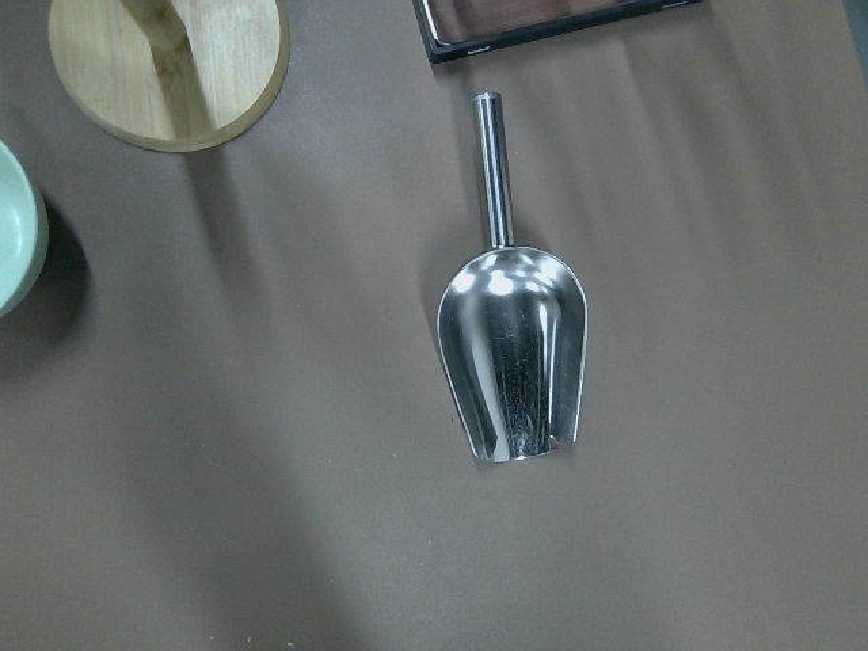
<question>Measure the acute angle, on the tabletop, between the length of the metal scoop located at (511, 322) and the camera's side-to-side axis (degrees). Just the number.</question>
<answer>80</answer>
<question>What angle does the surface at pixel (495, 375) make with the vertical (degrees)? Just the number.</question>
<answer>78</answer>
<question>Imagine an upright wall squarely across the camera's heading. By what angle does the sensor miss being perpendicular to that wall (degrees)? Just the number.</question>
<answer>6</answer>
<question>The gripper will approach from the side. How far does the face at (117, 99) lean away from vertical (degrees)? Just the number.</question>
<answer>88</answer>
